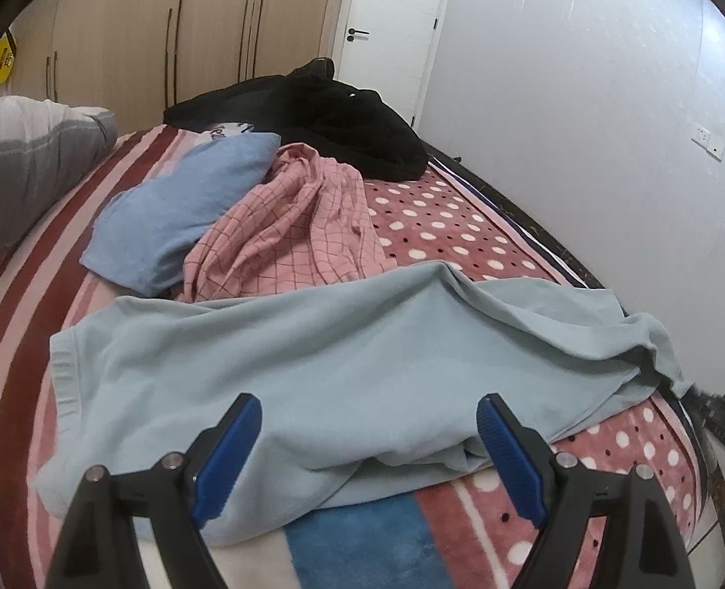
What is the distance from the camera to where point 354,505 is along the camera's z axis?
5.72 inches

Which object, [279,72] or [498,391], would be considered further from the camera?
[279,72]

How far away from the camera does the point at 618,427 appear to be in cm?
18.7

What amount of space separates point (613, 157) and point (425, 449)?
65.74 inches

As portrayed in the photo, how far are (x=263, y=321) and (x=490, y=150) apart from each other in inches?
84.26

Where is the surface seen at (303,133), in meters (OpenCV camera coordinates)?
(-0.105, -0.285, 0.484)

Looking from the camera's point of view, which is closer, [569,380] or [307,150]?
[569,380]

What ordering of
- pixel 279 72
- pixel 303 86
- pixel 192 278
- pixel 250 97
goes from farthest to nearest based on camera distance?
1. pixel 279 72
2. pixel 250 97
3. pixel 303 86
4. pixel 192 278

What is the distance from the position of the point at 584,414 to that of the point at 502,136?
2035mm

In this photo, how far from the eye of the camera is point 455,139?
2125 millimetres

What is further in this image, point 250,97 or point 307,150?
point 250,97

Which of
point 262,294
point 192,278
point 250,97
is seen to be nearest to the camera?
point 192,278

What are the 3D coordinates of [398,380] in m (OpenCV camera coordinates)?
(0.025, 0.058, 0.202)

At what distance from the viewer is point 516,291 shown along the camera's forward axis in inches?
11.31

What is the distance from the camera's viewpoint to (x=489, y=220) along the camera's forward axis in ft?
1.455

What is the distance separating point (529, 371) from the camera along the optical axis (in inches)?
8.71

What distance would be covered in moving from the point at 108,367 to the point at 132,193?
264 mm

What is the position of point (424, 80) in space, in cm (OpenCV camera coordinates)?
(52.6, -190.5, 221.0)

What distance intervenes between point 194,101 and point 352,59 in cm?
177.5

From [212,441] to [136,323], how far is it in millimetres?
178

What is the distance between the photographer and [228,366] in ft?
0.645

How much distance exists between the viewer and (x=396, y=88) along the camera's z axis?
2213 mm

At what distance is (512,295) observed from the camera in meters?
0.284
